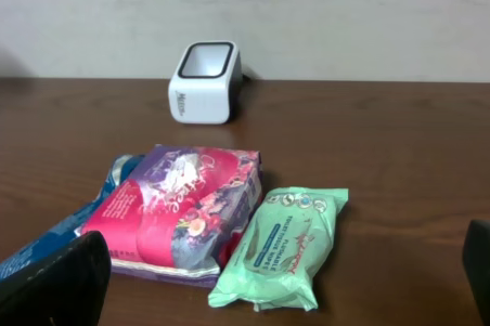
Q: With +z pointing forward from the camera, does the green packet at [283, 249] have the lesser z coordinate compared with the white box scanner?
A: Yes.
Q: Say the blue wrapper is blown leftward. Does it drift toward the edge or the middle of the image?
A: The edge.
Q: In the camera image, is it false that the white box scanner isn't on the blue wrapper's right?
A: Yes.
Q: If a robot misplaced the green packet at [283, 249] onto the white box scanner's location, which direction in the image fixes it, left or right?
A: Right.
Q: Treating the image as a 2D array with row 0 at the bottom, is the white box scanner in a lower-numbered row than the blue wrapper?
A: No.
